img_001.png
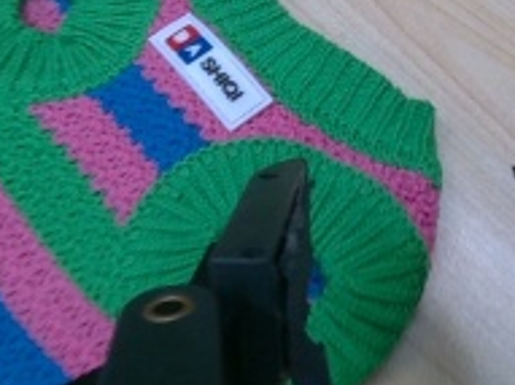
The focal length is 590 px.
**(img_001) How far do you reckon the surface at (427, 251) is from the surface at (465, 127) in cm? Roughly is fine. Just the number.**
4

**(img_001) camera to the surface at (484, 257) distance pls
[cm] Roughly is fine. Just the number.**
14

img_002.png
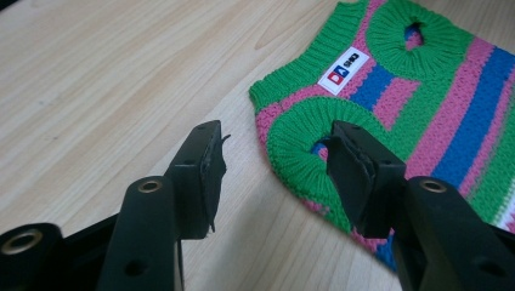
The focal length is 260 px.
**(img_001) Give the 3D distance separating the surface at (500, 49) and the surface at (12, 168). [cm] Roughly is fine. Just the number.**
14

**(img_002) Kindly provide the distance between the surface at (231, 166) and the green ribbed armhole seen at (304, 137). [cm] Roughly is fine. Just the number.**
4

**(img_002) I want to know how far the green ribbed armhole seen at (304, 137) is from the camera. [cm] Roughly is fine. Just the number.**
15

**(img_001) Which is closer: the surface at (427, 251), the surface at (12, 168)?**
surface at (427, 251)

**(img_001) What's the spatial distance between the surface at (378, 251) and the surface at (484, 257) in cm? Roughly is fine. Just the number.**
3

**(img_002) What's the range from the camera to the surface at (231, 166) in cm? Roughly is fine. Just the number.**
15

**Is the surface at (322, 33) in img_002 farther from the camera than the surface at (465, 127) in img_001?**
yes

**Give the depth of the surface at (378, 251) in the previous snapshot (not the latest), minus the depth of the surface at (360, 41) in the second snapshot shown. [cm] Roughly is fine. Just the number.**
-4

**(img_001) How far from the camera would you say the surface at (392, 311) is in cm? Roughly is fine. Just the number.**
13

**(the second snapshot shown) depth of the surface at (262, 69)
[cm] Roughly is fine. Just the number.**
18

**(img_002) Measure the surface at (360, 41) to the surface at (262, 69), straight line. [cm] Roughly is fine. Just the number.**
7

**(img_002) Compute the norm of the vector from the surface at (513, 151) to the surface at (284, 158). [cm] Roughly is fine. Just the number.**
13

